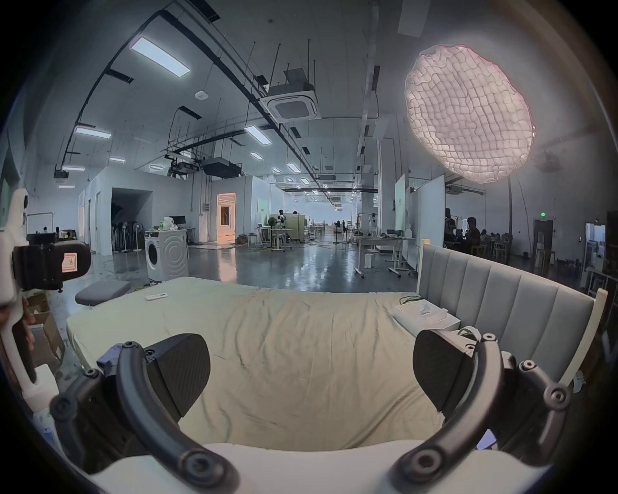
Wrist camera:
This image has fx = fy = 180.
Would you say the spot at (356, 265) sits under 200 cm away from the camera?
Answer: No.
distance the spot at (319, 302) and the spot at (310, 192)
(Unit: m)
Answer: It comes to 6.815 m.
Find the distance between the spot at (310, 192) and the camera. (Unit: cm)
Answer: It's roughly 735.7 cm from the lens.
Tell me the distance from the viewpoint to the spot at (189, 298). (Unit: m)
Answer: The camera is 0.965 m from the spot at (189, 298).
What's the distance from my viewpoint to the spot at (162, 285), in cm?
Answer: I'd estimate 110.8 cm.
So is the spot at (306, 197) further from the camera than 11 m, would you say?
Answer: No.
